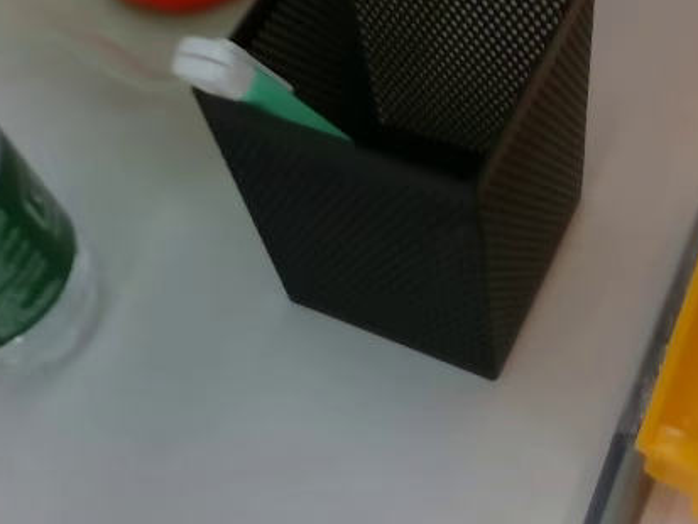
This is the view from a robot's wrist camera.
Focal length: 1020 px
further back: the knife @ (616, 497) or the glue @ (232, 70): the knife
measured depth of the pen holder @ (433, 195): 22.0 centimeters
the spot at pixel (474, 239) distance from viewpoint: 22.9 centimeters
